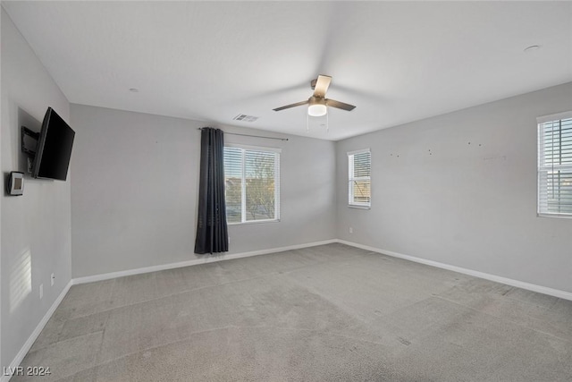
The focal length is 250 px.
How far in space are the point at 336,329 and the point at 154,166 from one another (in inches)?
142

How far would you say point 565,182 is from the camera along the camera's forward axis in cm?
308

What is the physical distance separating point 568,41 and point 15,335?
200 inches

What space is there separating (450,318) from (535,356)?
648mm

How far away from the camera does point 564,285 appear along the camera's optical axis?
3.04 metres

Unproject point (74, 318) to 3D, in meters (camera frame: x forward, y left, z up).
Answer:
(2.62, 2.20, -1.33)

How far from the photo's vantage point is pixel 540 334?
2.30 metres

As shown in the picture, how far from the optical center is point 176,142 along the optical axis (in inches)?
171

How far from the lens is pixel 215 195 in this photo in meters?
4.53

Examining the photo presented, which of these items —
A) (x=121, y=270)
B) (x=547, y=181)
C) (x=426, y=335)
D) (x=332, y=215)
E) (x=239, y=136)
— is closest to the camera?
(x=426, y=335)

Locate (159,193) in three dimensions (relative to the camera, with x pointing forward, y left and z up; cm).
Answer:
(420, 211, -4)

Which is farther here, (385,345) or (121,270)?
(121,270)

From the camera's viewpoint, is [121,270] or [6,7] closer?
[6,7]

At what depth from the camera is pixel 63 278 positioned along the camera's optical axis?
126 inches

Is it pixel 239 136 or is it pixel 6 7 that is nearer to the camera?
pixel 6 7

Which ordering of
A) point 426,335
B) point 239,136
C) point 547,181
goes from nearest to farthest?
point 426,335 → point 547,181 → point 239,136

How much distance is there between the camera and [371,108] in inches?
153

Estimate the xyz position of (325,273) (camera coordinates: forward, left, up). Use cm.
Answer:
(403, -64, -132)

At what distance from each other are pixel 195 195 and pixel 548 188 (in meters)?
5.12

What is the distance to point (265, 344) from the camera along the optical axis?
7.11ft

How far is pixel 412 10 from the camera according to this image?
179 centimetres

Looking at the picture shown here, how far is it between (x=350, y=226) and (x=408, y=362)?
4.11m

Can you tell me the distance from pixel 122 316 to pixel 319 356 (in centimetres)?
210
